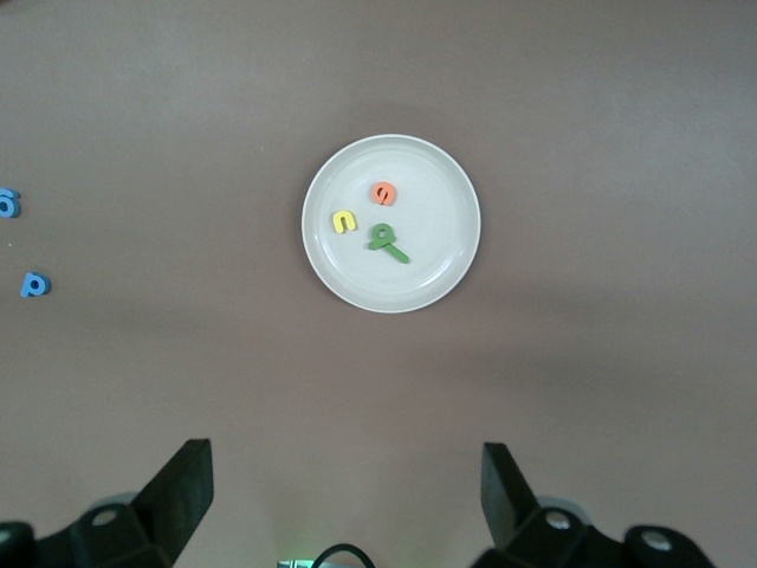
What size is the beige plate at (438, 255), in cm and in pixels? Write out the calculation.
True span ≈ 19.8 cm
Opposite edges: (302, 223), (480, 223)
Span in pixels = 480 - 302 = 178 px
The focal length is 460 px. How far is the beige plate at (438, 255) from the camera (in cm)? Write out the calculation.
Depth = focal length * true span / span in pixels = 460 * 19.8 / 178 = 51.2 cm
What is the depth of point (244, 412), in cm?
59.8
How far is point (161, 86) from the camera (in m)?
0.50
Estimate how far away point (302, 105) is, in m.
0.50
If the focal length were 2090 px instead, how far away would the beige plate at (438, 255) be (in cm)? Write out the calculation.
Depth = focal length * true span / span in pixels = 2090 * 19.8 / 178 = 232.5 cm
